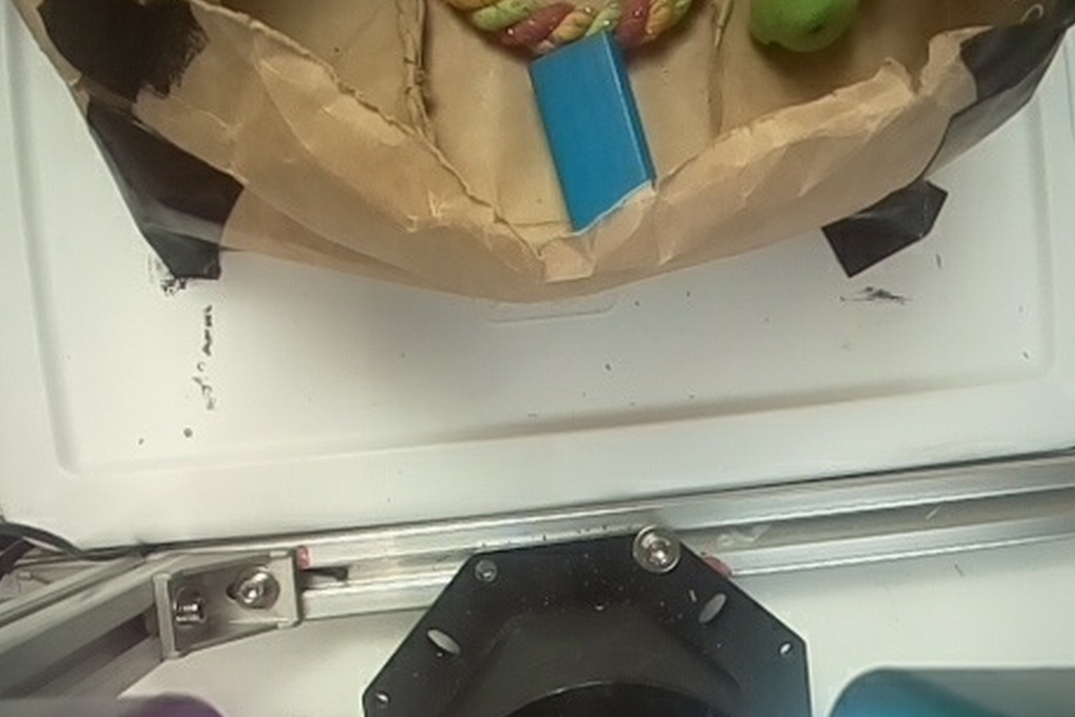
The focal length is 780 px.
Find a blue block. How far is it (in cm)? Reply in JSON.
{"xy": [584, 97], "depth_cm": 25.7}
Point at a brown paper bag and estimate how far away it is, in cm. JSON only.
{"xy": [281, 95], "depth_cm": 15.3}
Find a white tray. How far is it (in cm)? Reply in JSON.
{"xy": [266, 400], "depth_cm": 29.9}
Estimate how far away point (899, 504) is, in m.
0.285
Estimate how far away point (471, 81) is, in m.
0.275
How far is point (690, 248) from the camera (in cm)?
16.3
